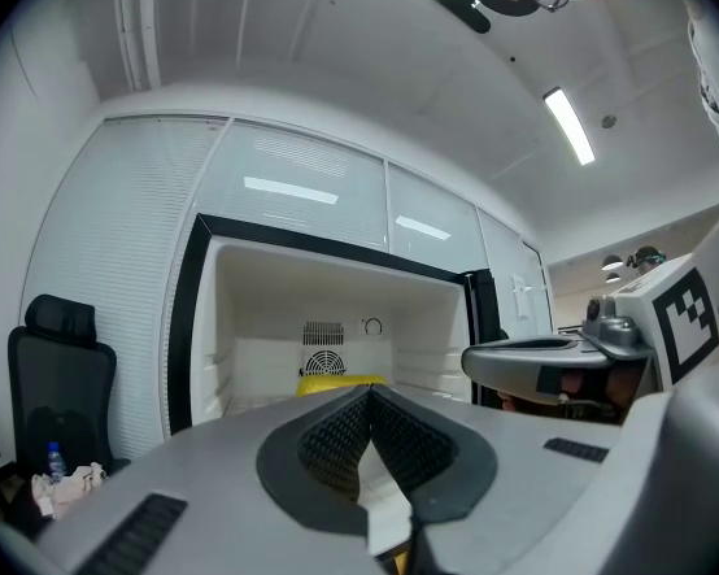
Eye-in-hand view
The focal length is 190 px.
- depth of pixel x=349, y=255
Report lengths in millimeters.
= 224
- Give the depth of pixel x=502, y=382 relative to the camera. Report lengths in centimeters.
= 11.0
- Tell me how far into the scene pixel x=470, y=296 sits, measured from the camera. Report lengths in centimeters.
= 30.9
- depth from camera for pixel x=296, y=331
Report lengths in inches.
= 14.5
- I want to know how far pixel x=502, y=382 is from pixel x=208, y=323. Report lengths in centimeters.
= 24.5
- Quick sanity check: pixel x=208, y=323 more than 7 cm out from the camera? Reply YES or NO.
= YES.
